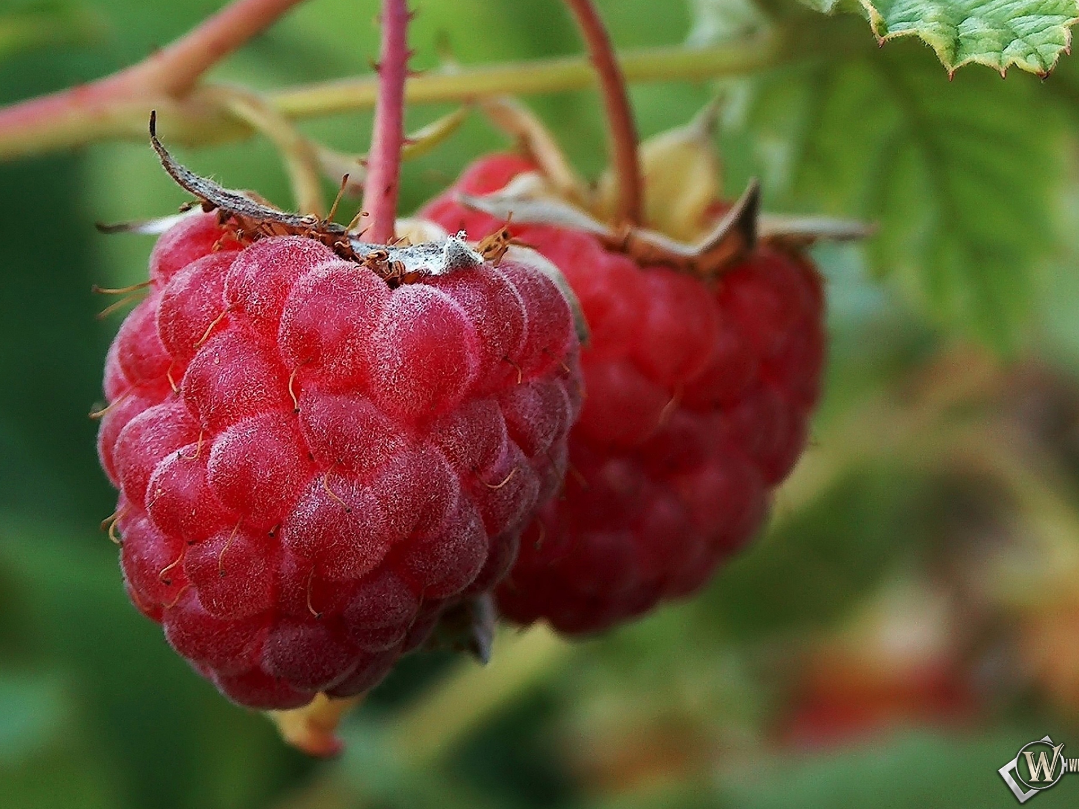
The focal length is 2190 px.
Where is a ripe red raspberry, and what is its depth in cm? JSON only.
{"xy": [326, 451], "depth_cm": 8.1}
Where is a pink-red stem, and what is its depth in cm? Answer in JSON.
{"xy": [389, 82], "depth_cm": 8.7}
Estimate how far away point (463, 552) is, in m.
0.082
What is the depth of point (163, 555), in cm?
8.3
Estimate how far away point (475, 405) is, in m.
0.084
